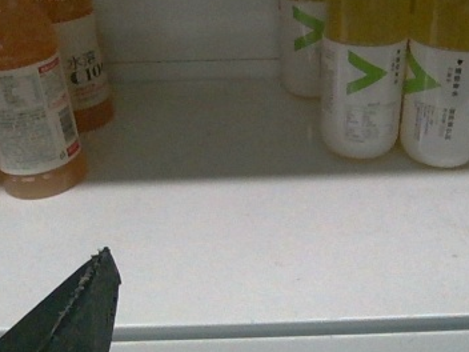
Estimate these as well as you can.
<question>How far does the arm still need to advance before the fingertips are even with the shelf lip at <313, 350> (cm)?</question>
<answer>About 13.3 centimeters along the axis.</answer>
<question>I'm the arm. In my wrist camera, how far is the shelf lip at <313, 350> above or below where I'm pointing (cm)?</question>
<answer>Roughly 18.2 centimeters down.</answer>
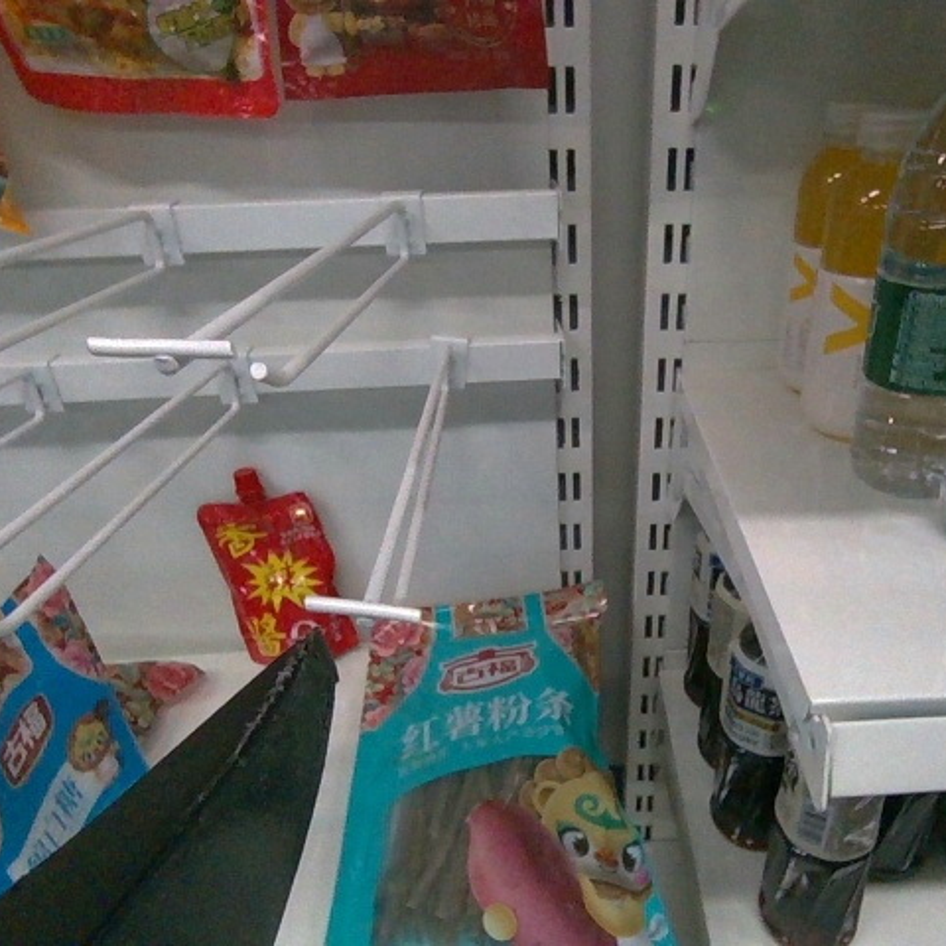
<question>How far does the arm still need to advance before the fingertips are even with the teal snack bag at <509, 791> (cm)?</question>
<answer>About 25.5 centimeters along the axis.</answer>
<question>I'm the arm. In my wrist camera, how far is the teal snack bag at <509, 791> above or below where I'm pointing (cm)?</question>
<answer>Roughly 34.1 centimeters down.</answer>
